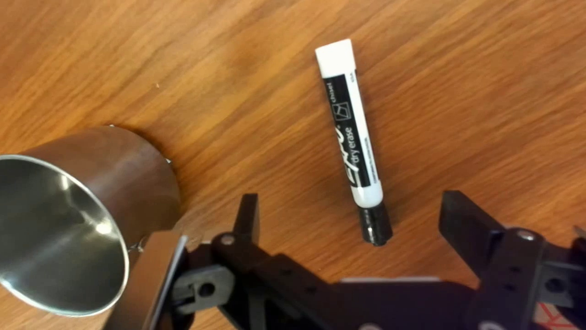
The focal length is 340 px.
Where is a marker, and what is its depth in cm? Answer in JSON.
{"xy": [334, 54], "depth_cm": 17.8}
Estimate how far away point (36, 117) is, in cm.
23.4
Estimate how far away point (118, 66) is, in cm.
21.2
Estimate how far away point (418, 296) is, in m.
0.087
